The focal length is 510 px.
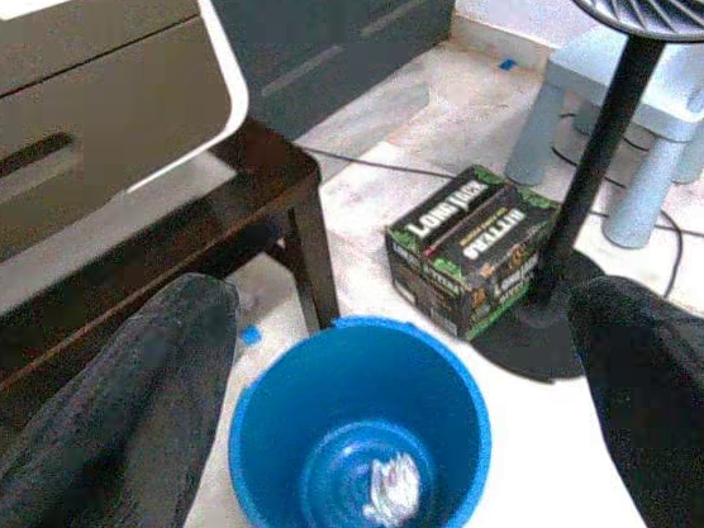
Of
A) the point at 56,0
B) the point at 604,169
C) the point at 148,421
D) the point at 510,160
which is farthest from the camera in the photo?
the point at 510,160

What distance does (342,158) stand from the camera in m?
1.130

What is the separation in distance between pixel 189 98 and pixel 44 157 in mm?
101

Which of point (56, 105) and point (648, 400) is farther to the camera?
point (56, 105)

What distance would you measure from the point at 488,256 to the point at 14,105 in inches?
24.18

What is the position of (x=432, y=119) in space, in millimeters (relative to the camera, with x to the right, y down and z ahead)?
(191, -340, 1194)

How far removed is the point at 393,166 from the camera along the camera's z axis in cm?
110.7

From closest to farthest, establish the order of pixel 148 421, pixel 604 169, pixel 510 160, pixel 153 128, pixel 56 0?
pixel 148 421, pixel 56 0, pixel 153 128, pixel 604 169, pixel 510 160

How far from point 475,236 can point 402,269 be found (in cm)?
13.3

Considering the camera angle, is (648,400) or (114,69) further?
(114,69)

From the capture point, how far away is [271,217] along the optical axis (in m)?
0.501

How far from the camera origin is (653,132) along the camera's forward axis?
81.2 centimetres

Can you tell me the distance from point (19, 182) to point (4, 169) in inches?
0.43

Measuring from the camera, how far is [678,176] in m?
1.014

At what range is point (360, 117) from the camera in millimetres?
1214

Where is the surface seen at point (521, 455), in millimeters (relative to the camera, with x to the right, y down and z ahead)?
(246, 278, 731)

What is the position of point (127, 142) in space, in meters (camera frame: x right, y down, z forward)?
(-0.151, -0.082, 0.346)

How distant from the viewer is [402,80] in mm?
1295

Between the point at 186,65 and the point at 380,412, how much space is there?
0.549m

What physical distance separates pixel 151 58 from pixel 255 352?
0.601 metres

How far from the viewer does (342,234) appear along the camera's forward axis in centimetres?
100.4

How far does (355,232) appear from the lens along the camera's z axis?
3.299ft

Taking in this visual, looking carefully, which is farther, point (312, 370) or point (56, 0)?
point (312, 370)
